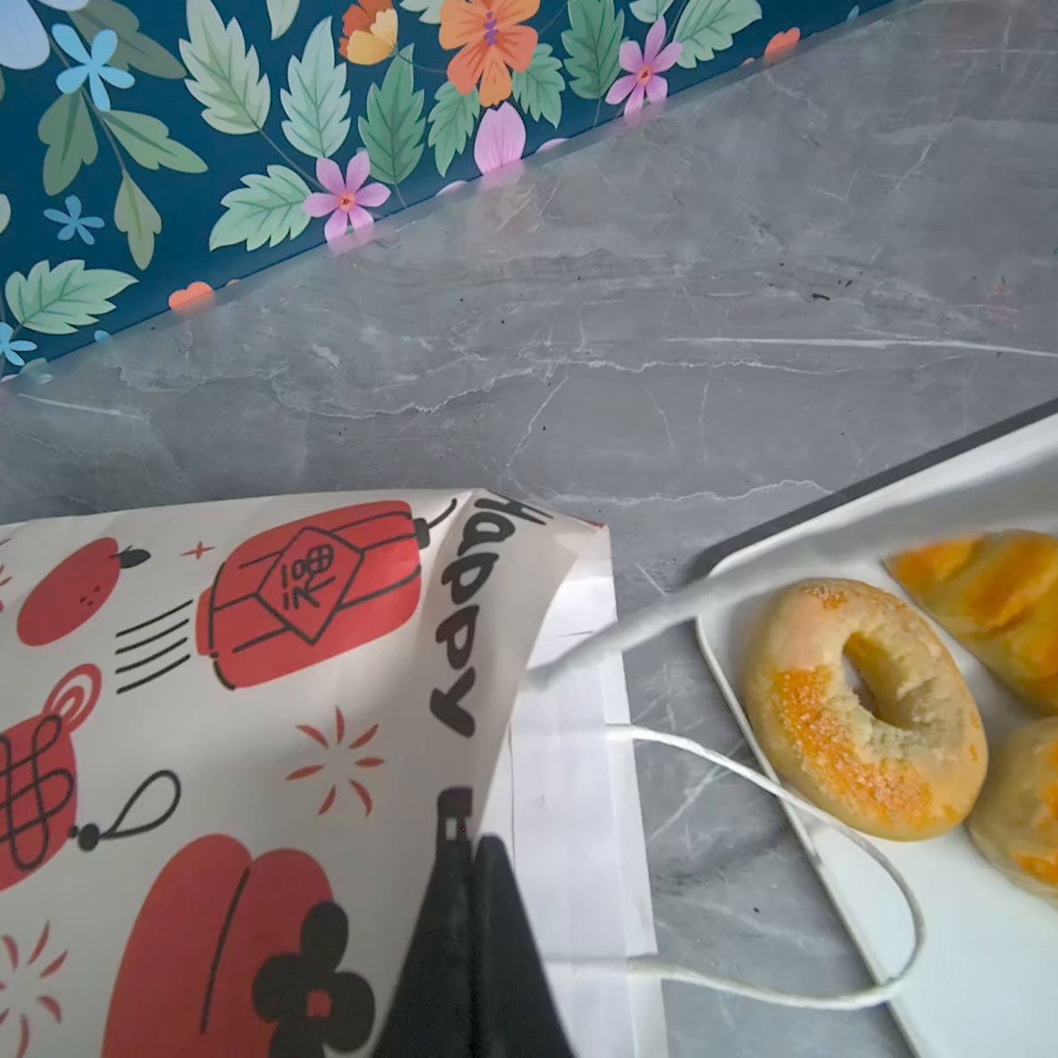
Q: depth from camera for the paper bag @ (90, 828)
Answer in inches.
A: 5.8 in.
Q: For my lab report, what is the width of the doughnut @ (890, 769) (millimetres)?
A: 80 mm.
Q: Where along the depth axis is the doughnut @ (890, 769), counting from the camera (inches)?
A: 8.6 in.
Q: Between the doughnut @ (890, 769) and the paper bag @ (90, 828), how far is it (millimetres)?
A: 259 mm.
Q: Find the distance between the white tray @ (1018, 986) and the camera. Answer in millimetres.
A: 217 mm.
